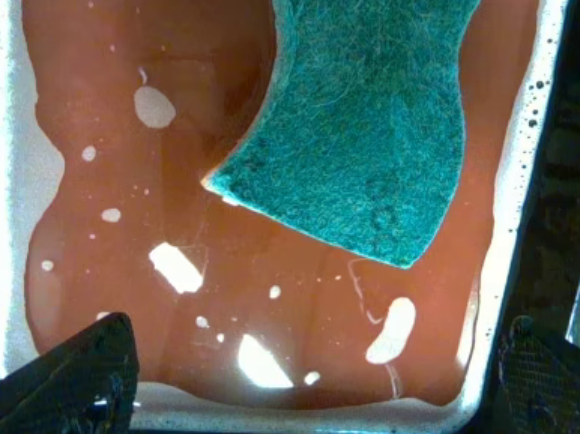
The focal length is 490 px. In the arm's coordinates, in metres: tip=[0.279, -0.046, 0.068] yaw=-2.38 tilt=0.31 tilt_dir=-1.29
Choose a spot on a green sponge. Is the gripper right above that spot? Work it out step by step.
Green sponge: at (385, 77)
Where the gripper would land: (287, 232)
Error right in the picture ≈ 0.024 m
Error up in the picture ≈ 0.052 m
Picture right, in the arm's axes = (cos(yaw), sin(yaw)) = (cos(-2.38), sin(-2.38)) = (-0.724, -0.690)
Picture up, in the arm's axes = (-sin(yaw), cos(yaw)) = (0.690, -0.724)
Move = error right × picture right + error up × picture up = 0.024 × (-0.724, -0.690) + 0.052 × (0.690, -0.724) = (0.019, -0.054) m
New position = tip + move = (0.279, -0.046) + (0.019, -0.054) = (0.298, -0.100) m
Length of the move = √(0.019² + (-0.054)²) = 0.057 m
Lined up (within 0.02 m)? 0.057 ≥ 0.02, so no
